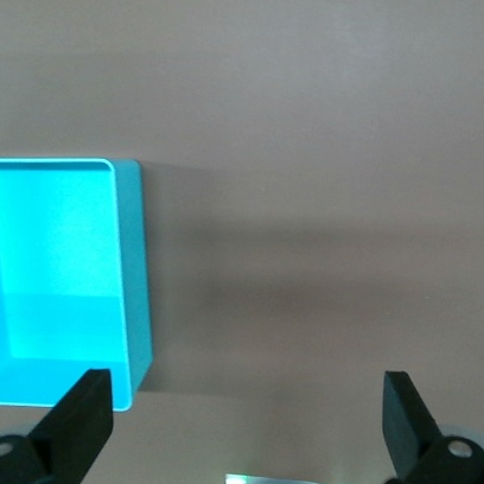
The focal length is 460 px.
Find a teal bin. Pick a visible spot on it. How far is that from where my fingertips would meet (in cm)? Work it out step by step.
Where the fingertips would meet: pixel (250, 380), depth ≈ 16.4 cm
Teal bin: pixel (36, 237), depth ≈ 66.0 cm
Forward = object depth - fingertip depth = 66.0 - 16.4 = 49.6 cm
Right of the fingertips ≈ -34.0 cm
Down from the fingertips ≈ -1.7 cm
Distance = sqrt(forward^2 + right^2 + down^2) = sqrt(49.6^2 + (-34.0)^2 + (-1.7)^2) = 60.2 cm
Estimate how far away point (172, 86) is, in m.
0.603
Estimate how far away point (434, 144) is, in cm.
58.8
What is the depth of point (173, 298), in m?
0.659
